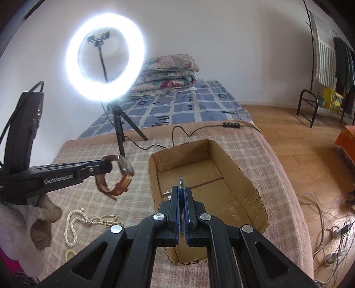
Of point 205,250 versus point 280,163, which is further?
point 280,163

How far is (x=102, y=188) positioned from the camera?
0.525ft

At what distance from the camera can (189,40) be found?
1.07 metres

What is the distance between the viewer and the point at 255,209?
0.21 m

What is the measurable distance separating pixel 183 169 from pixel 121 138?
228mm

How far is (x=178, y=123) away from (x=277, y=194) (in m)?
0.49

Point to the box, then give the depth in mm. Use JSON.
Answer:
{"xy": [244, 177], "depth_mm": 242}

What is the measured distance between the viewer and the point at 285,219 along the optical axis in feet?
0.64

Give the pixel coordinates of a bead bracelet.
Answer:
(69, 253)

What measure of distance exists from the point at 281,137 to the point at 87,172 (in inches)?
50.68

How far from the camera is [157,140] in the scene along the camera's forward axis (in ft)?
1.62

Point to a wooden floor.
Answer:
(311,155)

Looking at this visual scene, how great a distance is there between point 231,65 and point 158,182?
1.53 meters

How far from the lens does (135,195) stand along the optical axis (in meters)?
0.32

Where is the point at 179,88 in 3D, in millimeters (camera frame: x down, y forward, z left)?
(-537, 1037, -5)

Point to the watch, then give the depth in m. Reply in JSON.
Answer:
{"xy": [124, 171], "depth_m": 0.155}

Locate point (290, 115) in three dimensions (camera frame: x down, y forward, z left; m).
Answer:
(-0.468, 1.208, -1.376)

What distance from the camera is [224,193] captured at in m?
0.29

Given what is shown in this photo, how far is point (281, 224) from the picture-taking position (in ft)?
0.64

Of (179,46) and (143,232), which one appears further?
(179,46)

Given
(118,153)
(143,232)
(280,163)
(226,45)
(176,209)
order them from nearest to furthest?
(143,232) → (176,209) → (280,163) → (118,153) → (226,45)
